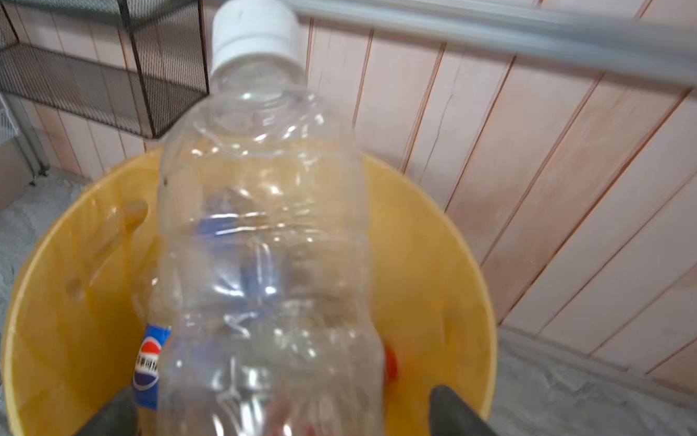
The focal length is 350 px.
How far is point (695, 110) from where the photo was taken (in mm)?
375

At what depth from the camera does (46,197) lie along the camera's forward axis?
56.3 cm

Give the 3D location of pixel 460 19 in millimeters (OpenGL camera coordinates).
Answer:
(93, 162, -324)

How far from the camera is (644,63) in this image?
320 mm

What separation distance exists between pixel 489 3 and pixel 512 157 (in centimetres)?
17.1

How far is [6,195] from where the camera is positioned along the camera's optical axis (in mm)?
593

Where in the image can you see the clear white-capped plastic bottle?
(265, 226)

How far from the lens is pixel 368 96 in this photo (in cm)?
42.5

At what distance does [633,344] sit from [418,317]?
434 millimetres

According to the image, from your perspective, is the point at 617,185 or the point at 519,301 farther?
the point at 519,301

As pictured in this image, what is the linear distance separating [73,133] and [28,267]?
1.843ft

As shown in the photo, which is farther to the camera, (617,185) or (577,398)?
(577,398)

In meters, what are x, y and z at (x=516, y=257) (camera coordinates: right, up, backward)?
(0.216, -0.048, -0.521)

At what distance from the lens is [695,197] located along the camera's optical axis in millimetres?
424

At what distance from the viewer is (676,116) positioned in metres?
0.381

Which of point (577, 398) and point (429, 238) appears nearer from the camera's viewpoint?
point (429, 238)

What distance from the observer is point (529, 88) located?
38.9cm
